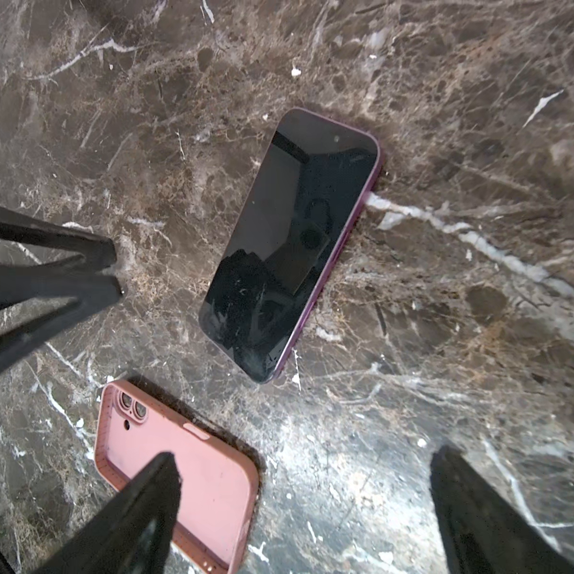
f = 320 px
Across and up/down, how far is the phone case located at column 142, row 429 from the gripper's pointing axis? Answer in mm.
It's 125 millimeters left and 117 millimeters down in the gripper's frame.
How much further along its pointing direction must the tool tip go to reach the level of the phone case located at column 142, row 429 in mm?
114 millimeters from the fingertips.
